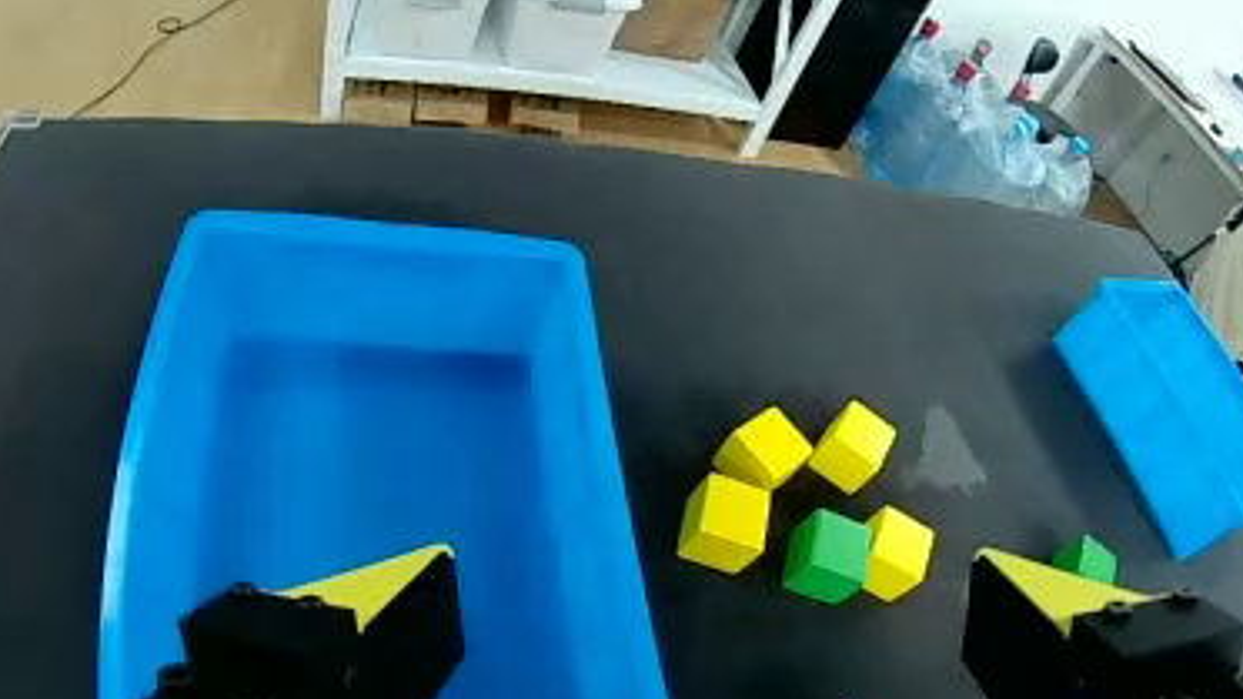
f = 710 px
open gripper how much for the yellow cube at 726,513? Report lengths in meters. approx. 0.036 m
